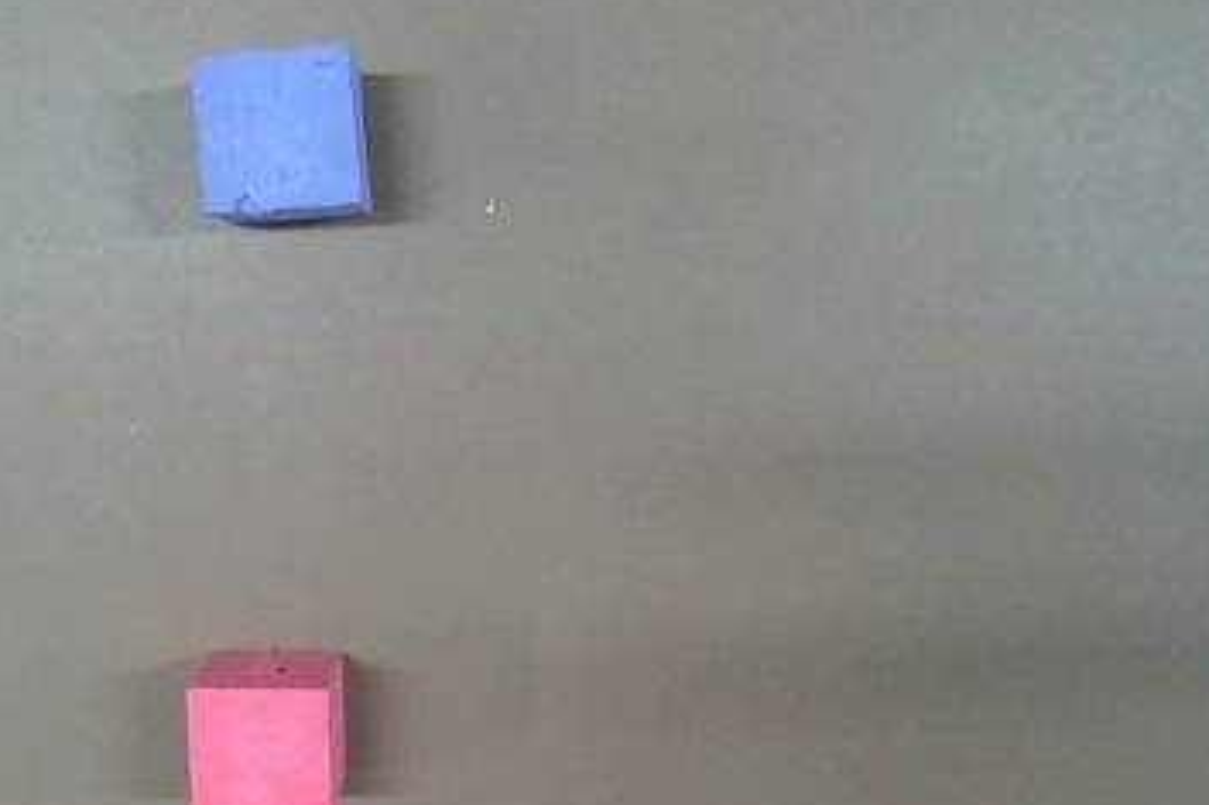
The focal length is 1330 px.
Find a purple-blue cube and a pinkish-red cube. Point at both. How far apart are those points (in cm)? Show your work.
Purple-blue cube: pixel (282, 152), depth ≈ 50.3 cm
Pinkish-red cube: pixel (268, 710), depth ≈ 55.1 cm
Gap in the image plane ≈ 21.6 cm
Depth gap = 55.1 − 50.3 = 4.8 cm
Distance = √(gap in the image plane² + depth gap²) = √(21.6² + 4.8²) = 22.1 cm
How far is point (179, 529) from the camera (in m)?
0.59
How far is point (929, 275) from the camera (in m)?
0.56
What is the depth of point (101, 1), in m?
0.55
